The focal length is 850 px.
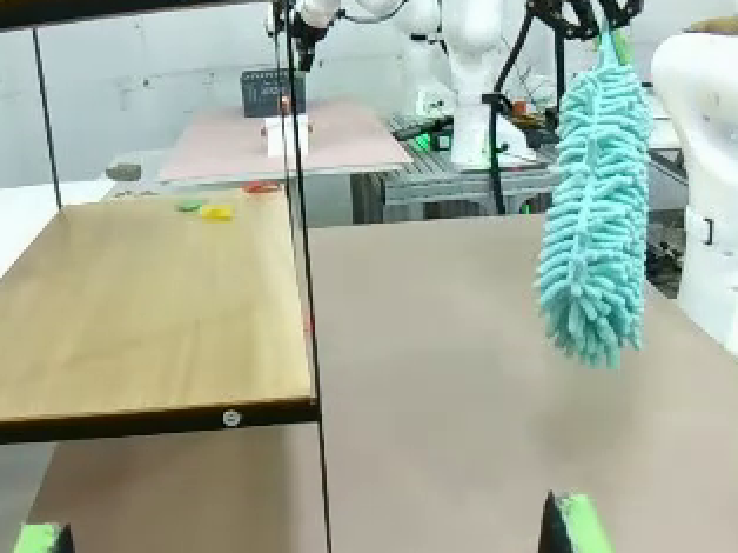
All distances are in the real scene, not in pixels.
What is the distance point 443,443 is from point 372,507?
9.5cm

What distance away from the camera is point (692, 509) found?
53.4 centimetres

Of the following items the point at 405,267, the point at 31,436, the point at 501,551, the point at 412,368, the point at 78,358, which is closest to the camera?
the point at 31,436

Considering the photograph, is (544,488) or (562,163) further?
(562,163)

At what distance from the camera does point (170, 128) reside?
3.625 metres

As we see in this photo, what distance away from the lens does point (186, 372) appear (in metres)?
0.385

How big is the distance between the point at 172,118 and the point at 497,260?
286.4 cm

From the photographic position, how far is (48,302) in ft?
1.588

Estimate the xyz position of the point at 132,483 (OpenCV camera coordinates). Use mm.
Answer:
(-168, 150, 585)

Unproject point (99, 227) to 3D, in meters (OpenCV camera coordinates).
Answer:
(-0.208, -0.039, 0.636)

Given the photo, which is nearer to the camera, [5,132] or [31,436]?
[31,436]

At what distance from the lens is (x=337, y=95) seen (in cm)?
350.7

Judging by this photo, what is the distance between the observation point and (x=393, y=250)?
1058 millimetres

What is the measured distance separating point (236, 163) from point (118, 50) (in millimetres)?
1821

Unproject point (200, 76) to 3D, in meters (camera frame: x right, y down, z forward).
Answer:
(-0.718, -0.873, 3.586)

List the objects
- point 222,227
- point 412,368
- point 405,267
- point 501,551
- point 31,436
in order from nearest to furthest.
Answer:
point 31,436 < point 501,551 < point 222,227 < point 412,368 < point 405,267

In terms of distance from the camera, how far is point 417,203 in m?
2.105

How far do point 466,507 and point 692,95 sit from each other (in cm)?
67.9

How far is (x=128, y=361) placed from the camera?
39.9 centimetres

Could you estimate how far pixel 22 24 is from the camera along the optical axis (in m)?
0.295

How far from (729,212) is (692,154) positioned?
0.297 ft

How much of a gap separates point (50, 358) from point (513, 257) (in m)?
0.698

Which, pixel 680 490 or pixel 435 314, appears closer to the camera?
pixel 680 490
